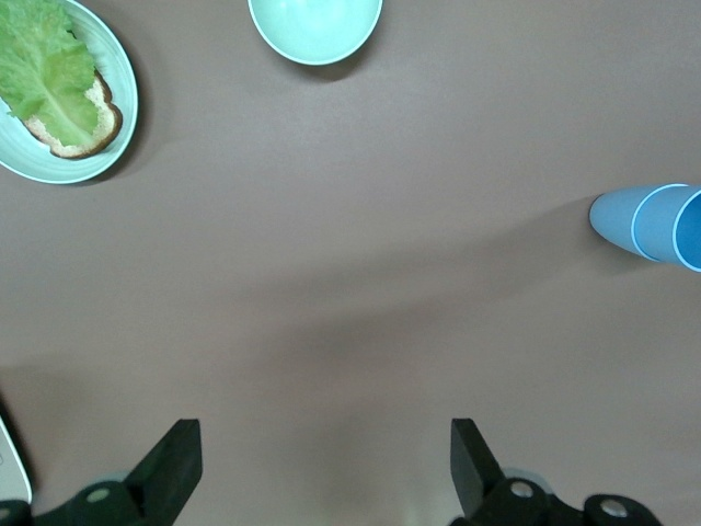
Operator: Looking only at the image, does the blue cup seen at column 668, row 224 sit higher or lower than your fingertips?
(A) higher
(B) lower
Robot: (A)
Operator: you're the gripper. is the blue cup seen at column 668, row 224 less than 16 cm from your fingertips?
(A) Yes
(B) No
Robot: (B)
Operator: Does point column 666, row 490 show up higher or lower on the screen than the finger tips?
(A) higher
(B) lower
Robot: (B)
